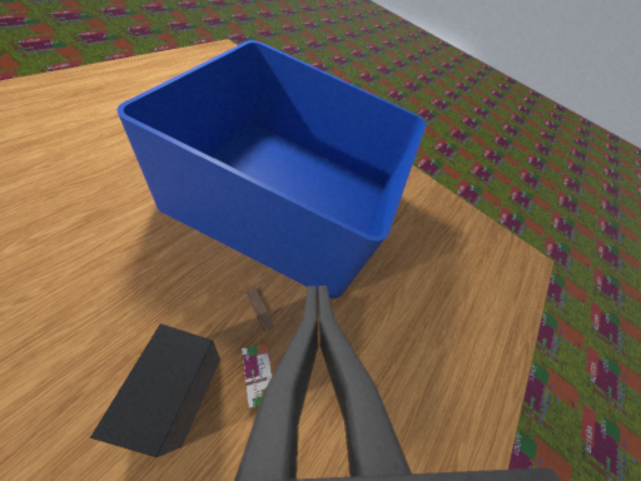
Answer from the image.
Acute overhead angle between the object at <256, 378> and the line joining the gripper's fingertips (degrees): 76°
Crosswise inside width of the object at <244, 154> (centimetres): 29cm
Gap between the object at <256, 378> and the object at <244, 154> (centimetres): 10cm
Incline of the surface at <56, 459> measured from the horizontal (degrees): 0°
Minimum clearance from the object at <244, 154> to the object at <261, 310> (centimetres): 4cm
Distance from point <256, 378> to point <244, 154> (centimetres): 41cm
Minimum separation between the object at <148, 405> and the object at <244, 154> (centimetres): 14cm
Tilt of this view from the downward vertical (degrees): 36°
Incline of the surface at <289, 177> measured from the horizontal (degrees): 0°
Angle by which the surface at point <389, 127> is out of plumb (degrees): 0°
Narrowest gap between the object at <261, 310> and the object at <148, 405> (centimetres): 6cm
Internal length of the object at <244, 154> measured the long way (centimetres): 33cm
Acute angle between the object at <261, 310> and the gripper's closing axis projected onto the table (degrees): 60°
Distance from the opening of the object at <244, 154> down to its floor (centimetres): 16cm
